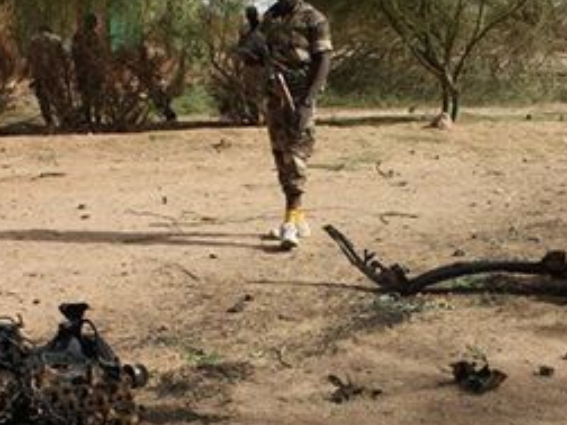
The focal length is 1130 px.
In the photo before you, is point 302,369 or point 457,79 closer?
point 302,369

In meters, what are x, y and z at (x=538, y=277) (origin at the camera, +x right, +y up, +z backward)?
(1.29, -0.33, -5.64)

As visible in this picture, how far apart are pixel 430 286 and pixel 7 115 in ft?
34.6

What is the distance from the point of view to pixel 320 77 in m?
7.13

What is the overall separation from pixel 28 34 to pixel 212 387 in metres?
11.3

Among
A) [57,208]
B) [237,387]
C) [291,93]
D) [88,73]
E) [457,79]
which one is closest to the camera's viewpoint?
[237,387]

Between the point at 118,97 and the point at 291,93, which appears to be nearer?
the point at 291,93

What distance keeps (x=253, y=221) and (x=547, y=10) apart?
430 inches

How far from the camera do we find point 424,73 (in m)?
19.2

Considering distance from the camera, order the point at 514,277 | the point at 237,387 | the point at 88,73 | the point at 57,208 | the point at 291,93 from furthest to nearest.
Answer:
the point at 88,73, the point at 57,208, the point at 291,93, the point at 514,277, the point at 237,387

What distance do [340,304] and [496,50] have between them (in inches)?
556

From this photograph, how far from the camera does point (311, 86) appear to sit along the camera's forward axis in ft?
23.4

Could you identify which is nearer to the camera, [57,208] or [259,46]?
[259,46]

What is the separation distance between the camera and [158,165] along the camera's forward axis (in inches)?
464

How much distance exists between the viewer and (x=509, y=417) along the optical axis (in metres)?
3.94

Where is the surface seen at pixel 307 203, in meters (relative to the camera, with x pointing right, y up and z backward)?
(0.19, 0.07, -8.96)

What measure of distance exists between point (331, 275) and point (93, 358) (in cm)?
259

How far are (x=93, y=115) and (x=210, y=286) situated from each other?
29.1 feet

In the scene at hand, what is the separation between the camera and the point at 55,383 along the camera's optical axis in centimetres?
366

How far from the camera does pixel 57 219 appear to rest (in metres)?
8.51

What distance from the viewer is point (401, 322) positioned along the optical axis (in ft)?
17.0

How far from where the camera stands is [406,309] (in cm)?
543

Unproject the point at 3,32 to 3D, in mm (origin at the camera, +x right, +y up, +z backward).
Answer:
(-3458, 2234, -14448)
